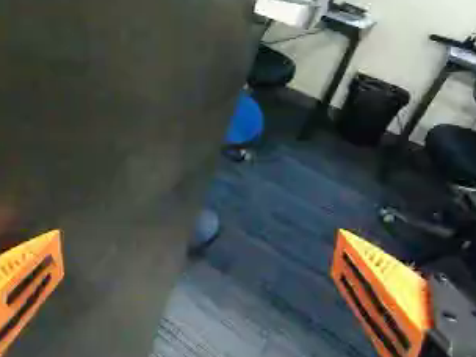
What does the black bin at (370, 110) measure lengthwise?
1.5 ft

Could you estimate how far the black bin at (370, 110) is from the camera?
8.0 ft

